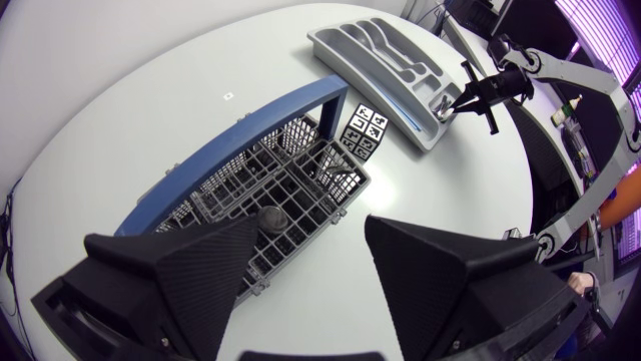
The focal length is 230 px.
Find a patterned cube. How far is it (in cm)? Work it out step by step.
Position in the image: (364, 131)
Opposite edges: (347, 123), (380, 141)
Size in pixels = √((380 − 347)² + (141 − 123)²) = 38 px
Real size ≈ 5.7 cm
Depth = focal length × real size ÷ size in pixels = 230 × 5.7 ÷ 38 = 34.5 cm
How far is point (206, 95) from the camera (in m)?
0.404
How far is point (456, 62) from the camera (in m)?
0.631
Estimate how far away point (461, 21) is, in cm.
84.7
